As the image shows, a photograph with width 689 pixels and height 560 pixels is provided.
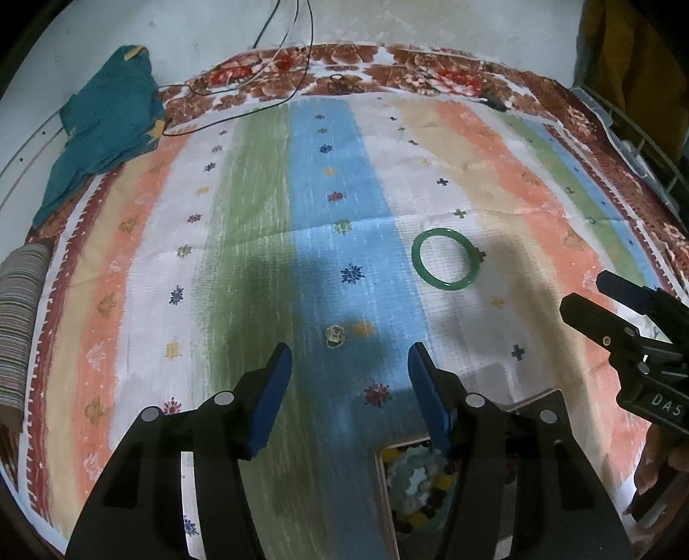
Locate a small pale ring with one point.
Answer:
[333, 335]

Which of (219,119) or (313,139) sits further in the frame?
(219,119)

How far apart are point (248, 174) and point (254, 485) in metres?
0.371

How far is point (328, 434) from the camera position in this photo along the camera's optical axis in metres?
0.180

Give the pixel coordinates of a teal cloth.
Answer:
(103, 129)

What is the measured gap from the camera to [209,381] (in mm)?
195

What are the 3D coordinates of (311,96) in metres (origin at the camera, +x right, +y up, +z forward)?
(-0.087, 0.428, 0.489)

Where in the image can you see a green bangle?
(445, 259)

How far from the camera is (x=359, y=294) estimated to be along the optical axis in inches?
9.67

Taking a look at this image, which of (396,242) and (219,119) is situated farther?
(219,119)

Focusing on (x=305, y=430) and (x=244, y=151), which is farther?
(x=244, y=151)

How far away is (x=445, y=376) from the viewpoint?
0.091 metres

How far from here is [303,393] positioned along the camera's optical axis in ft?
0.646

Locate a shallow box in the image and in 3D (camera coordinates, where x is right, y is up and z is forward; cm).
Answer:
(385,496), at (2.6, -15.4, 14.6)

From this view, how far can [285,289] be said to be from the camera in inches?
9.72

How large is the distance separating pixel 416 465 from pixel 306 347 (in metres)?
0.133

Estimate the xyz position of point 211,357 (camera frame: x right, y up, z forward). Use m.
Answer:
(-0.123, -0.065, 0.207)

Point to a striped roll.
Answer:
(19,310)

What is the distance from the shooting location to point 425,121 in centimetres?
43.1

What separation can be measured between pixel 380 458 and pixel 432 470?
4.3 centimetres

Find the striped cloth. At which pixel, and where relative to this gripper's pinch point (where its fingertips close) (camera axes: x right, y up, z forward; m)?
[258, 259], offset (-0.094, 0.061, 0.133)

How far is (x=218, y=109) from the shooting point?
0.476 meters

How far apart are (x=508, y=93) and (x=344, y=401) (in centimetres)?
92.9
